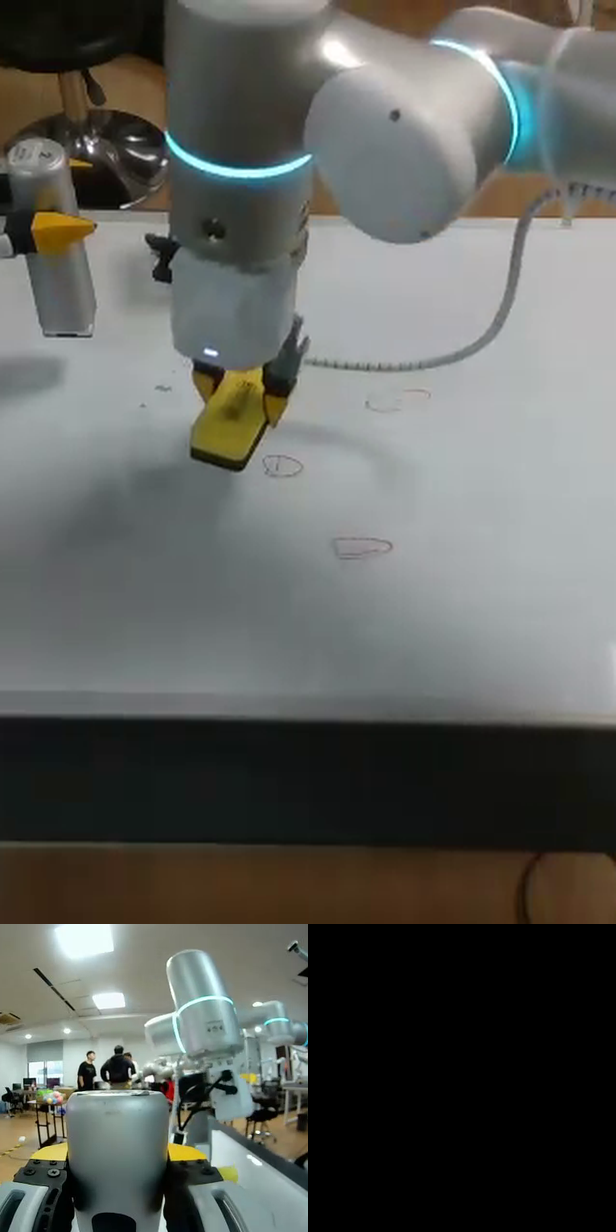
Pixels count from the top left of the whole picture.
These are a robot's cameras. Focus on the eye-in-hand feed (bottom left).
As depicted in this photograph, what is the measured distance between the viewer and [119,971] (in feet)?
7.21

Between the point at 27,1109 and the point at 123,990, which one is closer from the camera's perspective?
the point at 123,990

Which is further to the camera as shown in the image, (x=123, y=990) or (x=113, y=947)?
(x=123, y=990)

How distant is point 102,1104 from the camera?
6.8 cm

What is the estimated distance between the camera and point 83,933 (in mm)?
1206

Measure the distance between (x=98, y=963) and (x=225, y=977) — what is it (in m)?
2.10

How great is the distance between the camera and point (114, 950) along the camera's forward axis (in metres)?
1.68

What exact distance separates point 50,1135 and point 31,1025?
306.3 cm

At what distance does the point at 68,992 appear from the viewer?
8.227 feet

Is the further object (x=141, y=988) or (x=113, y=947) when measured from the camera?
(x=141, y=988)

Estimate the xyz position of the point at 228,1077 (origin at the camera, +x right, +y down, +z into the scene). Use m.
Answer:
(0.098, 0.000, 0.207)

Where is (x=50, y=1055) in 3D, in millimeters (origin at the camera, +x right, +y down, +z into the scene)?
(-3256, -709, 4646)

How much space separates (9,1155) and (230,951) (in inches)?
162.78

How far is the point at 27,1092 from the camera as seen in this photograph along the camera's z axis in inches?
154.99

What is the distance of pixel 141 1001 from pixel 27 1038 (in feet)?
12.53

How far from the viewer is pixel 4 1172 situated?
1.09m

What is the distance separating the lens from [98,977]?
2.26m
